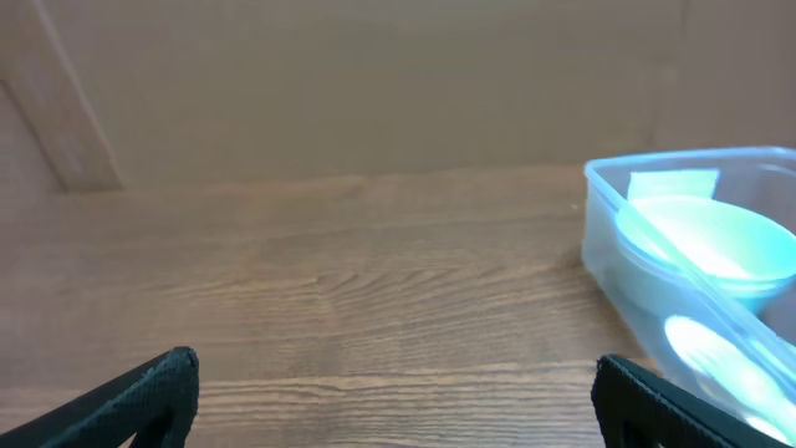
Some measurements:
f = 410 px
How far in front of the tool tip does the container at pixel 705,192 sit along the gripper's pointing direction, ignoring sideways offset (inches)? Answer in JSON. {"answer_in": 10.8}
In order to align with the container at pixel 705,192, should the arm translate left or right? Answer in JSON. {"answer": "right"}
